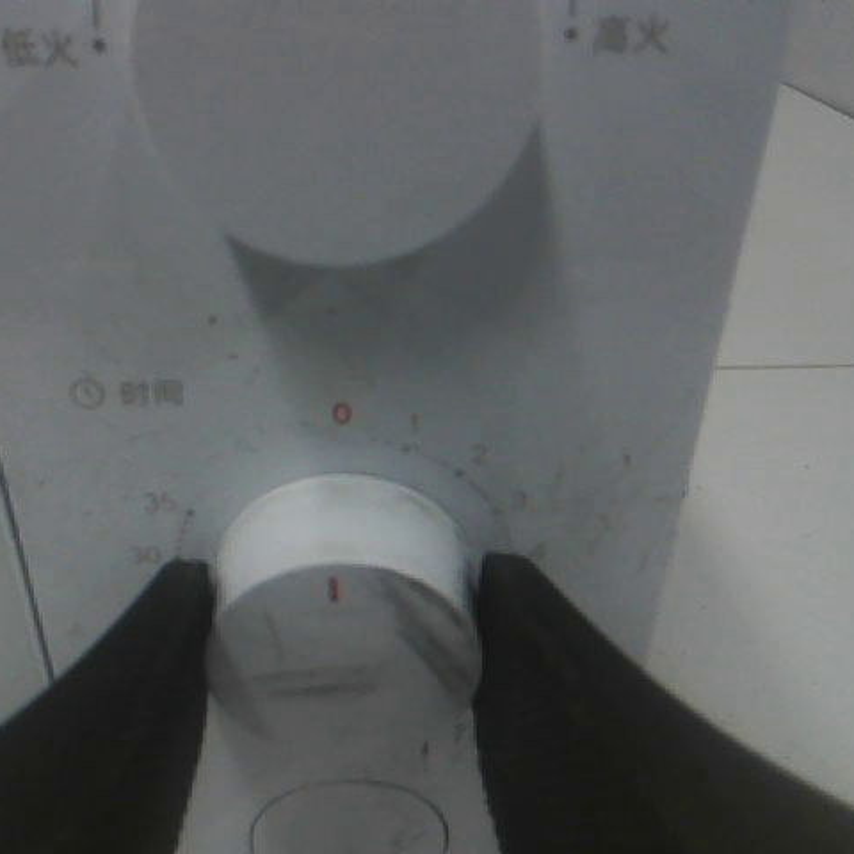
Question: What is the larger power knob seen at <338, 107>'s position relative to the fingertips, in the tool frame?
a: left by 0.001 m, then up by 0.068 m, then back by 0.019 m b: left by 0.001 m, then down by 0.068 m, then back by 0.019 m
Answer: a: left by 0.001 m, then up by 0.068 m, then back by 0.019 m

